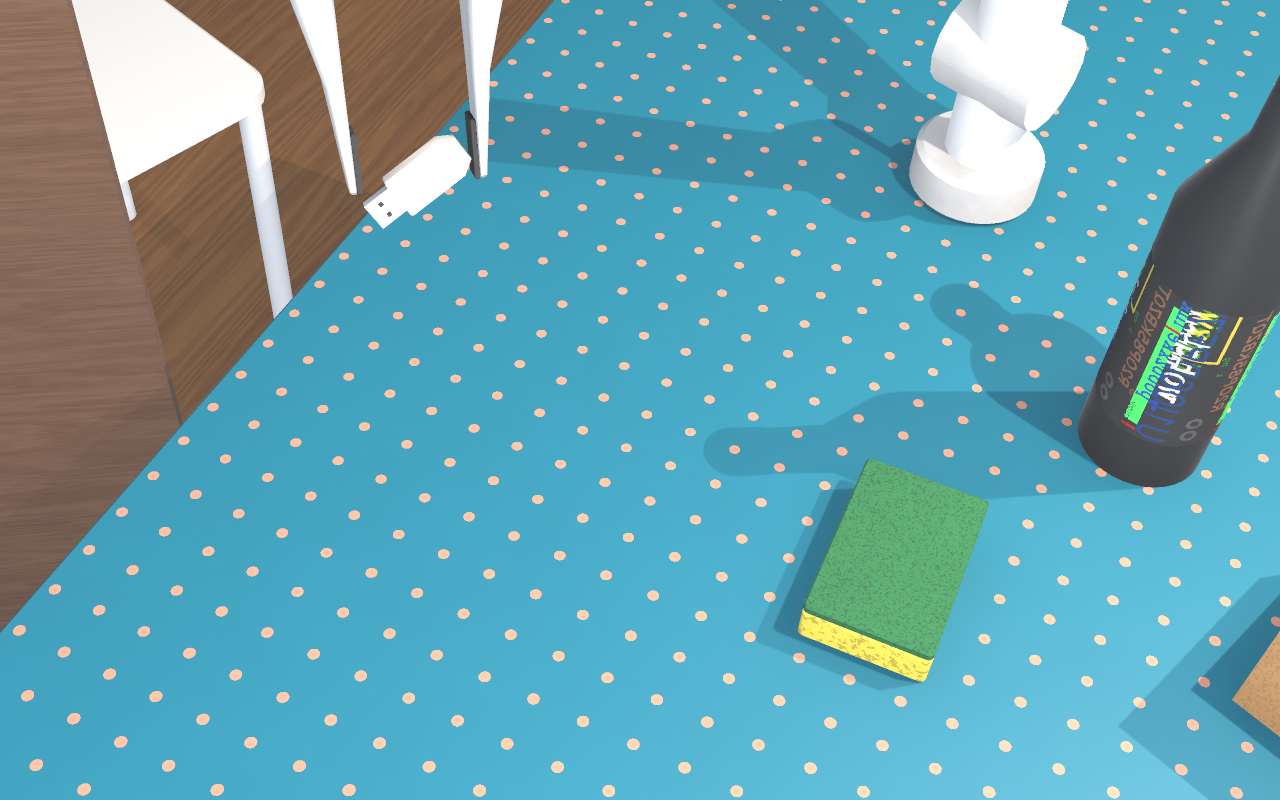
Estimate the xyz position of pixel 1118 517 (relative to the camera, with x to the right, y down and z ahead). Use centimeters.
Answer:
(28.3, 7.0, 92.4)

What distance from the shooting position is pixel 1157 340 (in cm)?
86.1

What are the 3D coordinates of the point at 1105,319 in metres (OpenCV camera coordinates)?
(0.307, -0.053, 1.029)

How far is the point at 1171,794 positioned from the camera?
31.88 inches

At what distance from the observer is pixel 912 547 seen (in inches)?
34.08

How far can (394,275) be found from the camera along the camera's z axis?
101.8cm

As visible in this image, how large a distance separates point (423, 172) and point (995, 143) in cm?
55.7

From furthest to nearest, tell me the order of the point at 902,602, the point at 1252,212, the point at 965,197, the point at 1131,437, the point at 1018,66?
the point at 965,197 > the point at 1018,66 > the point at 1131,437 > the point at 902,602 > the point at 1252,212

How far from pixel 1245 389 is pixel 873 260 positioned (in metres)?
0.252

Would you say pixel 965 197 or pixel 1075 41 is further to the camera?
pixel 965 197

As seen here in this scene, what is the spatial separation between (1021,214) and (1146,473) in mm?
239

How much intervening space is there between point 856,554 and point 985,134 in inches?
13.29

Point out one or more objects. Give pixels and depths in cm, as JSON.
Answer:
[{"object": "sponge", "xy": [893, 569], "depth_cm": 85.5}]

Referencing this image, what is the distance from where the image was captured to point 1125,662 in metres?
0.860

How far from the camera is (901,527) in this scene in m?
0.874

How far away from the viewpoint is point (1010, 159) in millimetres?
1062

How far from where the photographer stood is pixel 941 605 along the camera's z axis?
84.2cm

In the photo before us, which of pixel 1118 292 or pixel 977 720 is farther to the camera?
pixel 1118 292
